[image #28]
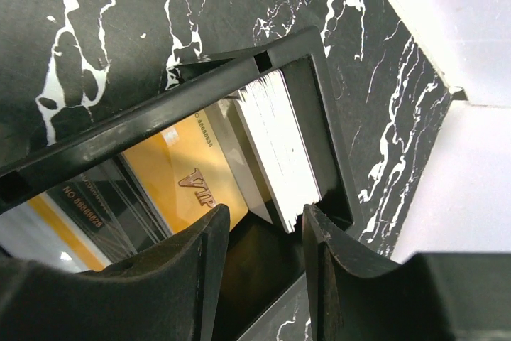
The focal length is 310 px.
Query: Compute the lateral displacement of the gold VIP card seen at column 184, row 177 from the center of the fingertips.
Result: 45 millimeters to the left, more or less.
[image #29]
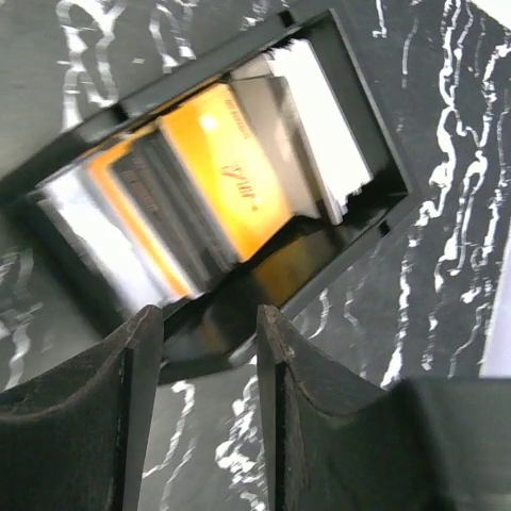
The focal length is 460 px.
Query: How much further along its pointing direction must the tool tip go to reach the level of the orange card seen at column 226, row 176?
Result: Roughly 120 millimeters ahead of the tips.
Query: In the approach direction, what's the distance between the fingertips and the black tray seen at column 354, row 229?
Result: Something like 83 millimeters.
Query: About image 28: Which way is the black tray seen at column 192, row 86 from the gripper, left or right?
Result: Hmm, left.
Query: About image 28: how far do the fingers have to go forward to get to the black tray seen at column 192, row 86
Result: Roughly 9 millimeters.
